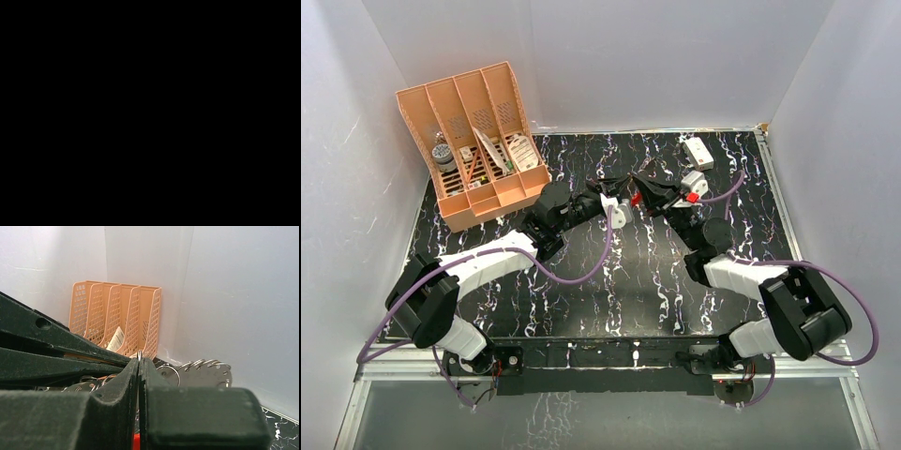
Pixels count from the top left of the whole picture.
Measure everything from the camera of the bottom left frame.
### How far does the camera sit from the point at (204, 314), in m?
about 0.604 metres

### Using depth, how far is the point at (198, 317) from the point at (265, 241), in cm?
about 26.8 centimetres

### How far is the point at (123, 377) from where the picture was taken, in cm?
about 9.7 centimetres

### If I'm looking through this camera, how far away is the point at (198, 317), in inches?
about 24.4 inches

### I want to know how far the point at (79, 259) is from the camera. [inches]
about 29.3 inches

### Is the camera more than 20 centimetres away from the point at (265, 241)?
yes

